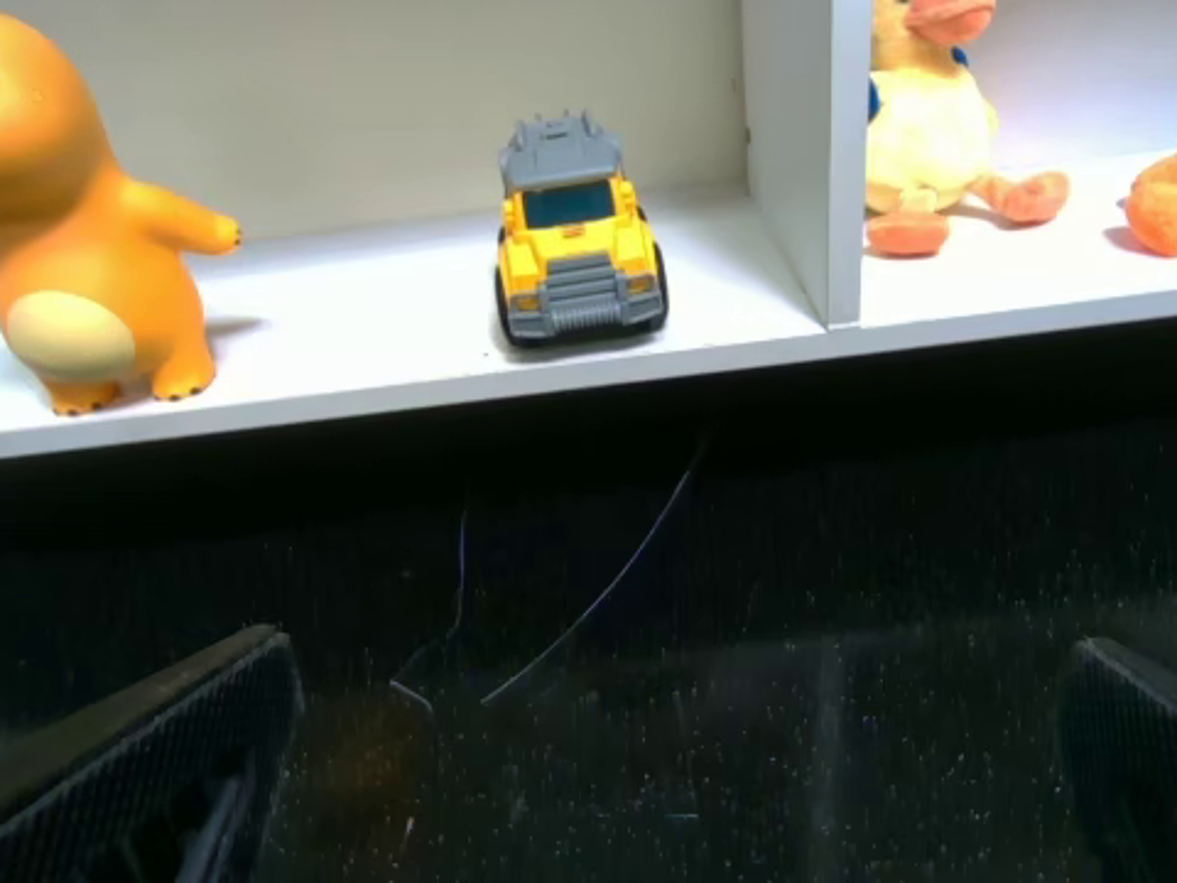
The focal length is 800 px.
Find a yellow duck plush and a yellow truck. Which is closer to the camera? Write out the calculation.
Yellow duck plush: pixel (935, 121), depth ≈ 32.5 cm
Yellow truck: pixel (582, 273), depth ≈ 27.8 cm
Depths: 27.8 < 32.5
Closer: yellow truck
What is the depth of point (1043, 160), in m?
0.405
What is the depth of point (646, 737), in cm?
27.4
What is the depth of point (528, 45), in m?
0.411
